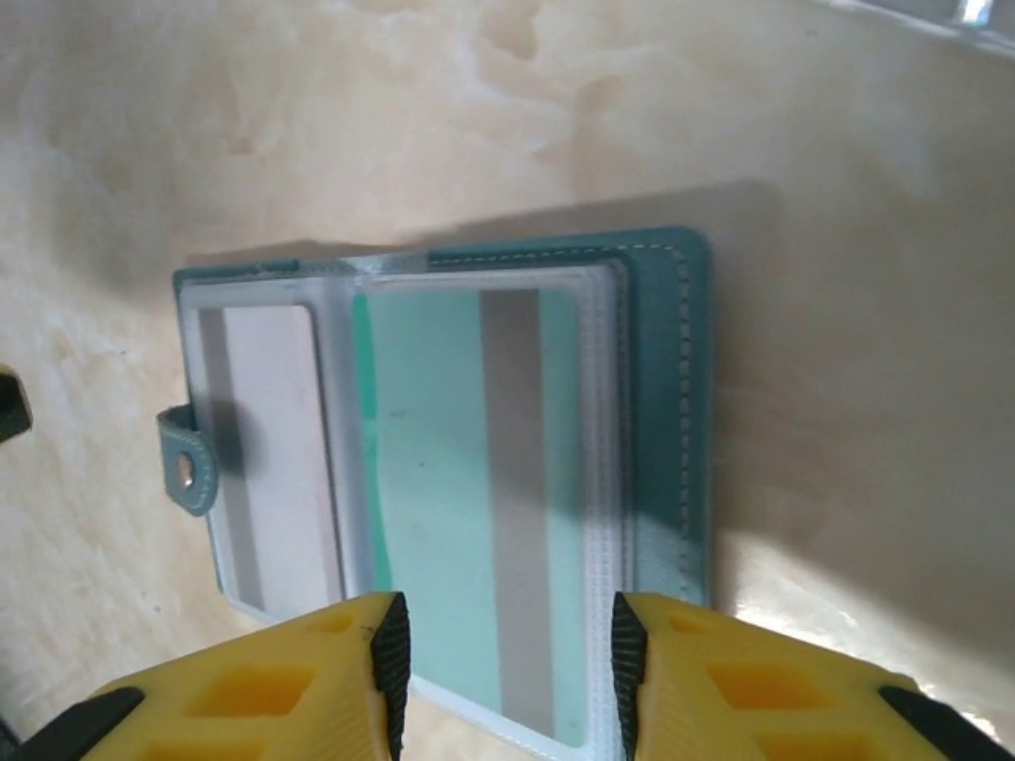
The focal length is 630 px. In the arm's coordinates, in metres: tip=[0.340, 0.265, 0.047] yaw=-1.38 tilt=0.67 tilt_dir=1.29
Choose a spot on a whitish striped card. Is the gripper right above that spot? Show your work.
Whitish striped card: pixel (268, 460)
Going straight down, the gripper lands at: (581, 568)
Error right in the picture ≈ -0.090 m
Error up in the picture ≈ 0.005 m
Picture right, in the arm's axes = (cos(yaw), sin(yaw)) = (cos(-1.38), sin(-1.38)) = (0.190, -0.982)
Picture up, in the arm's axes = (-sin(yaw), cos(yaw)) = (0.982, 0.190)
Move = error right × picture right + error up × picture up = -0.090 × (0.190, -0.982) + 0.005 × (0.982, 0.190) = (-0.012, 0.089) m
Target = tip + move = (0.340, 0.265) + (-0.012, 0.089) = (0.328, 0.354) m
Length of the move = √((-0.012)² + 0.089²) = 0.090 m
Lined up (within 0.02 m)? 0.090 ≥ 0.02, so no
